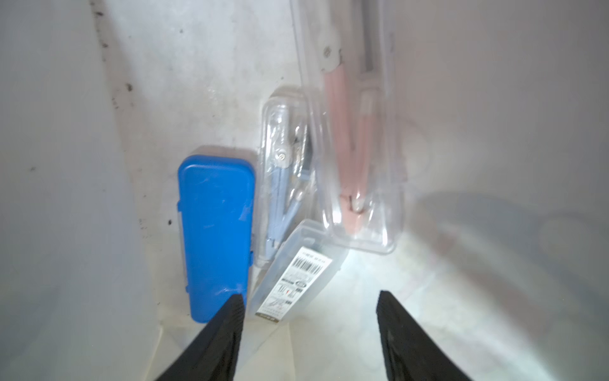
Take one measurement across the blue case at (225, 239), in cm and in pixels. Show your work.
Real span ≈ 5.5 cm
Endpoints: (183, 239), (250, 239)
Span in the image = 250 − 183 = 67 px
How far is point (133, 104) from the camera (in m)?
0.14
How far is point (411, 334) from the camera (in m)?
0.07
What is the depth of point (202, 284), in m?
0.20
